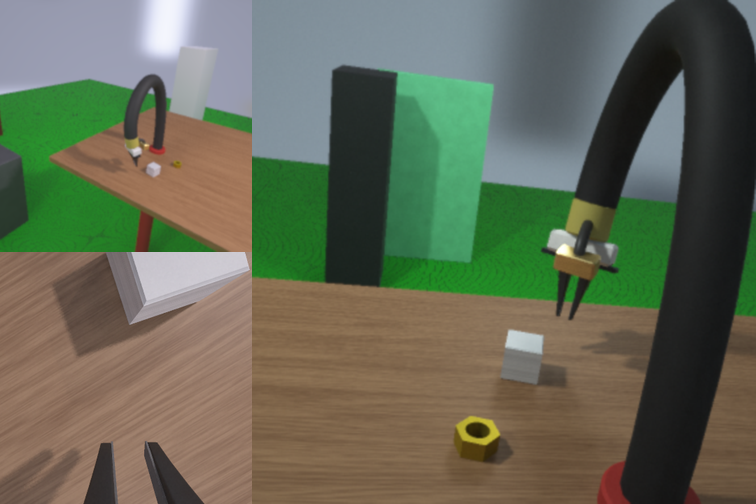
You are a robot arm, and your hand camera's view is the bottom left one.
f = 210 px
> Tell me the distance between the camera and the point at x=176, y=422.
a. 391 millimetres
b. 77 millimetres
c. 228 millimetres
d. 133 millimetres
d
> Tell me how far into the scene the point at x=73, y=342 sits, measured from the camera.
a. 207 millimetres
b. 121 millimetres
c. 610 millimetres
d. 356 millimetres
b
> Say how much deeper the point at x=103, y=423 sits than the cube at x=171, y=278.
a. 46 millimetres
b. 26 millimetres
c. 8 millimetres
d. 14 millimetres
a
